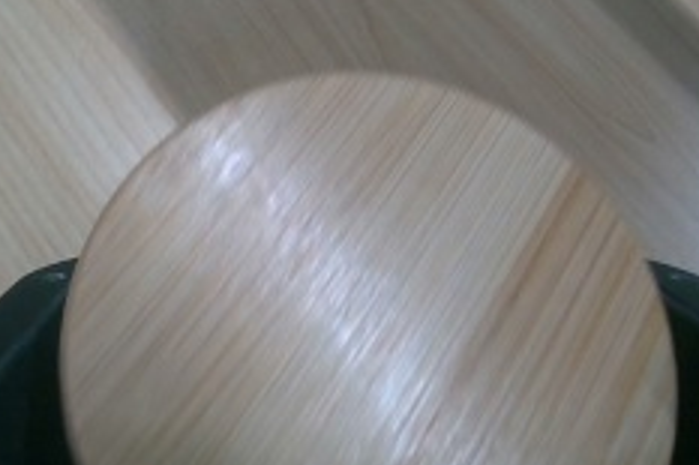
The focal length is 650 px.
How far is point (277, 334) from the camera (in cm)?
7.0
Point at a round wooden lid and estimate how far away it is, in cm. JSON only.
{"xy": [367, 379], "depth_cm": 6.9}
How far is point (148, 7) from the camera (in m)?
0.277
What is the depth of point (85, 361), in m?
0.069
